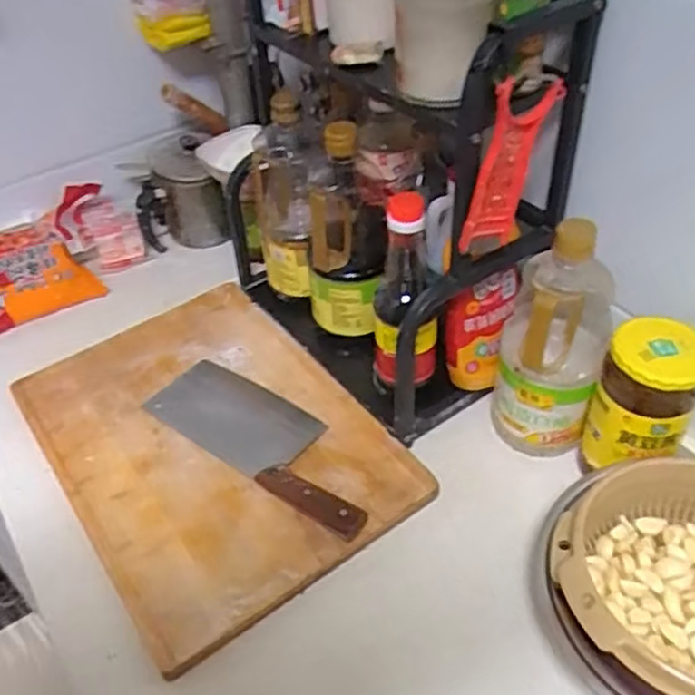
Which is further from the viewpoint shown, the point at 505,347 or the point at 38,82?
the point at 38,82

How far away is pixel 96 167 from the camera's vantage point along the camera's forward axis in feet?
3.37

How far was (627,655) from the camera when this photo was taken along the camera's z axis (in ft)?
1.63

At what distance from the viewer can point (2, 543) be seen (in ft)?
4.70

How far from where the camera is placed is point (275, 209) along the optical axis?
90.5cm

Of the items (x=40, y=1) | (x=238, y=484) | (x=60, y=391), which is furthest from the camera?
(x=40, y=1)

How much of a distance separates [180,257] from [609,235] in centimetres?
63.8

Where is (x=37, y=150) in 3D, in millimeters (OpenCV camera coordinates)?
(-421, -268, 976)

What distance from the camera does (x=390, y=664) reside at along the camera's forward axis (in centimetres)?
63.2

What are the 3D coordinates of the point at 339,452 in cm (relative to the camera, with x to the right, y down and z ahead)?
(-0.8, 11.1, 76.2)

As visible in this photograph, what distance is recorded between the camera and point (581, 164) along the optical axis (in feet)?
2.23

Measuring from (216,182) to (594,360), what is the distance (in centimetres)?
58.9

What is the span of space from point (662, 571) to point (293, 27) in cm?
64.3

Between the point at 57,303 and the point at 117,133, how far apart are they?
25.6cm

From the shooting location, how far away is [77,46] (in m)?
0.95

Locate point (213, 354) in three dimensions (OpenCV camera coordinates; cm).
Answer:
(-16.5, 0.8, 88.5)

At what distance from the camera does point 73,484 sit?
0.76 meters

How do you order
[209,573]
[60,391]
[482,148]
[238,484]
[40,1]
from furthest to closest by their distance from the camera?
[40,1] → [60,391] → [238,484] → [209,573] → [482,148]

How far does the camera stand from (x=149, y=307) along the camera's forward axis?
3.270ft

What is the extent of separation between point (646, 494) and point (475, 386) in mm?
224

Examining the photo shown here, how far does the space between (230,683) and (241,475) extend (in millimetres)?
203

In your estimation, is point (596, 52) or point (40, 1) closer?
point (596, 52)

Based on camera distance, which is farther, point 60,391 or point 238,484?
point 60,391
